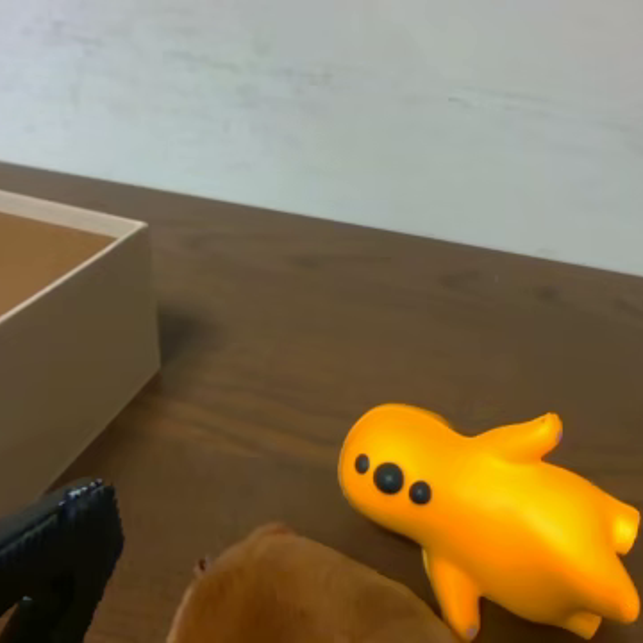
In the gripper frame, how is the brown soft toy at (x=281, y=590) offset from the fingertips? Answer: Left by 3.6cm, then down by 9.4cm, then forward by 6.8cm.
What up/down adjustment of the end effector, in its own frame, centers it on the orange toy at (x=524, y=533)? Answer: Down by 10.5cm.
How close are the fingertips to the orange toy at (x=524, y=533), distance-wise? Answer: Approx. 15.9cm.
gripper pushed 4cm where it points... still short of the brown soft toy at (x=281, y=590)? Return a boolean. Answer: True
